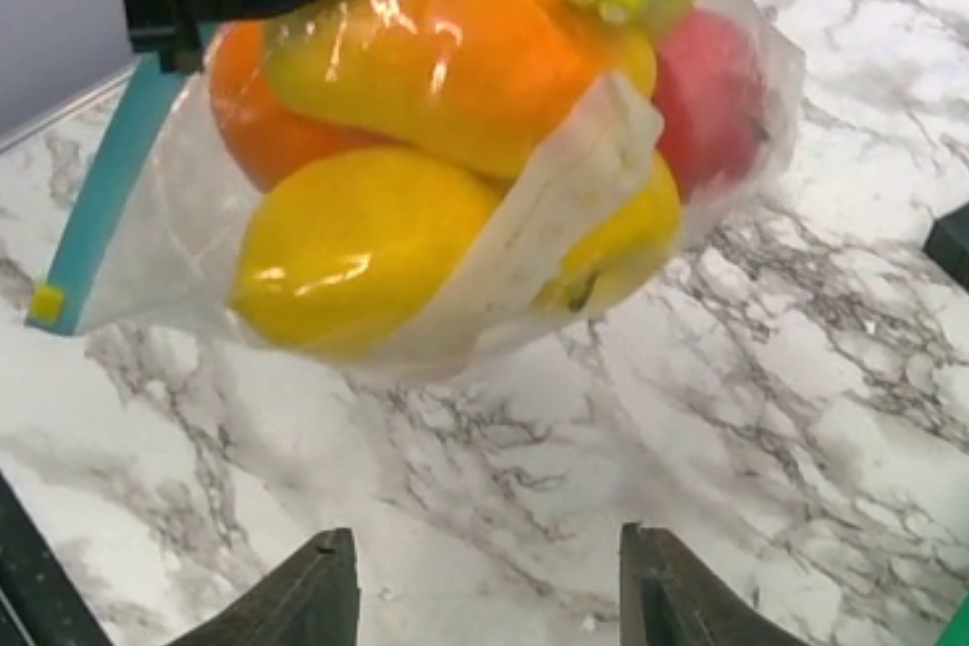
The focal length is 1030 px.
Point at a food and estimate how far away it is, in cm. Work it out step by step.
Position in the image: (710, 95)
Edges: (710, 11), (710, 185)
Span in the image = 185 − 11 = 174 px
Real span ≈ 5.3 cm
Distance = focal length × real span ÷ span in the image = 1030 × 5.3 ÷ 174 = 31.4 cm
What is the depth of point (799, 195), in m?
0.60
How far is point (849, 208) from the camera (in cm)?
59.2
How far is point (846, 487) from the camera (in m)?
0.50
